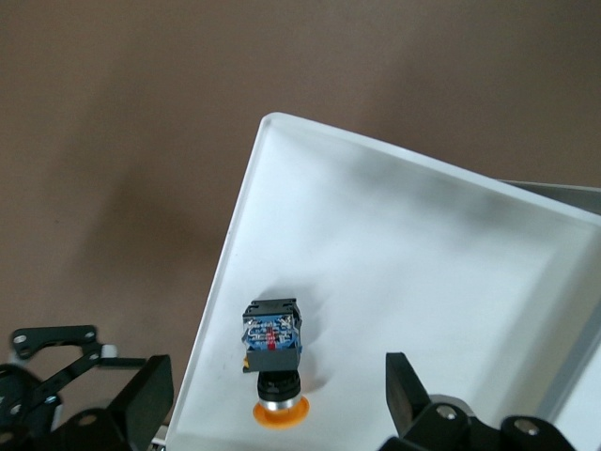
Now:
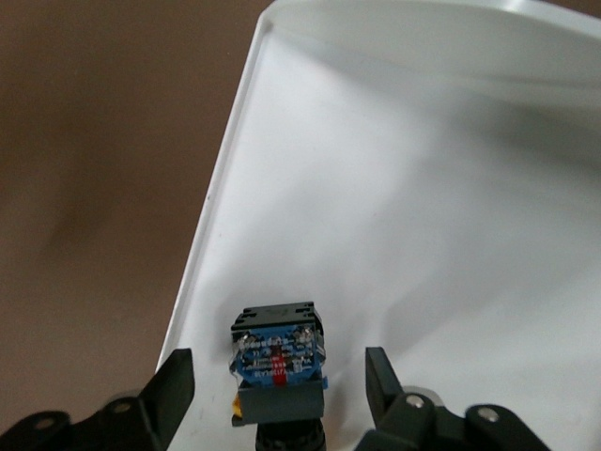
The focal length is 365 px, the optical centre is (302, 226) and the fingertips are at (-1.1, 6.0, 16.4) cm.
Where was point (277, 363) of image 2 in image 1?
[269, 337]
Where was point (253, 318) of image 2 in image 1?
[256, 309]
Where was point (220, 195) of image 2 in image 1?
[236, 230]
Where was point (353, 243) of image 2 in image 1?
[323, 262]
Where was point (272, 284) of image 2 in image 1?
[271, 285]
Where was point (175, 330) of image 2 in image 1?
[208, 312]
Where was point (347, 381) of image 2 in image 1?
[317, 349]
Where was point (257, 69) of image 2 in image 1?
[261, 150]
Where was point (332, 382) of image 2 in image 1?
[307, 349]
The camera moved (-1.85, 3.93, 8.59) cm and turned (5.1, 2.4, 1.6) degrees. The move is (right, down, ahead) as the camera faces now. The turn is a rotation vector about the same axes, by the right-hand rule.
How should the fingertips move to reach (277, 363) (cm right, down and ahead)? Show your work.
In image 1: (269, 337)
Lens distortion: small
With the camera's turn undone = (269, 337) rotated by (-5.1, -2.4, -1.6) degrees = (256, 375)
Parallax in x = 256 - 277 = -21 px
Pixels from centre = 256 - 302 = -46 px
Depth = (focal length · move right - pixels from centre · move ahead) / parallax = (365 · (-1.85) - (-46) · 8.59) / (-21) = (-675.25 - (-395.14)) / (-21) = -280.11 / (-21) = 13.3 cm
Right of the camera = (x - centre x) · depth / focal length = (277 - 302) · 13.3 / 365 = -0.9 cm
Down from the camera = (y - centre y) · depth / focal length = (363 - 226) · 13.3 / 365 = 5.0 cm
From the fingertips = (right, down, depth) - fingertips = (-0.9, 5.0, 13.3) - (-1.1, 6.0, 16.4) = (0.2, -1.0, -3.1) cm
Is that point where the fingertips would close? maybe
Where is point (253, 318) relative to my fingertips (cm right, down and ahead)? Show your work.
In image 1: (256, 309)
Lens distortion: small
With the camera's turn undone = (256, 309) rotated by (-5.1, -2.4, -1.6) degrees = (242, 346)
Parallax in y = 346 - 318 = 28 px
Pixels from centre = 346 - 226 = 120 px
Depth = (focal length · move down - pixels from centre · move ahead) / parallax = (365 · 3.93 - 120 · 8.59) / 28 = (1434.45 - 1030.8) / 28 = 403.65 / 28 = 14.4 cm
Right of the camera = (x - centre x) · depth / focal length = (253 - 302) · 14.4 / 365 = -1.9 cm
Down from the camera = (y - centre y) · depth / focal length = (318 - 226) · 14.4 / 365 = 3.6 cm
From the fingertips = (right, down, depth) - fingertips = (-1.9, 3.6, 14.4) - (-1.1, 6.0, 16.4) = (-0.8, -2.4, -2.0) cm
Is that point where the fingertips would close? no
